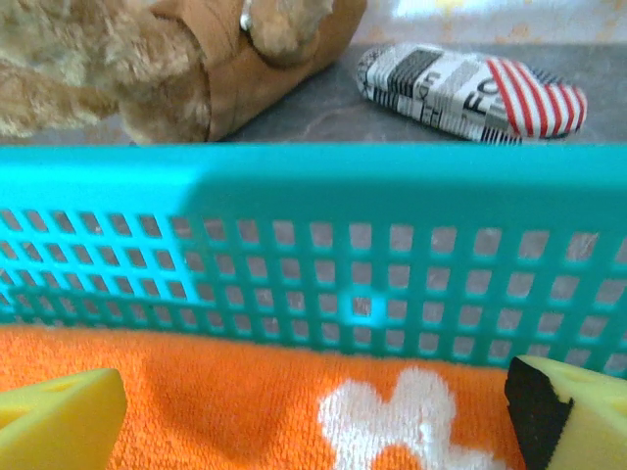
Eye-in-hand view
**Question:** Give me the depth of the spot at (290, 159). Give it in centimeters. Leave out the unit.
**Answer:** 9.9

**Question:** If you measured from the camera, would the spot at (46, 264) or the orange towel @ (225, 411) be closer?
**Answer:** orange towel @ (225, 411)

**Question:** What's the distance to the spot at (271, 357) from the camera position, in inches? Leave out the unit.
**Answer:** 4.6

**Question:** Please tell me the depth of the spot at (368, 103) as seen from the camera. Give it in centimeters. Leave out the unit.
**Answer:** 30.7

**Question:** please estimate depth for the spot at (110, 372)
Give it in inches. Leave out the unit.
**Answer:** 3.5

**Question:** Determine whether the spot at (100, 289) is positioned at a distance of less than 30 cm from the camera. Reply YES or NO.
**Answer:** YES

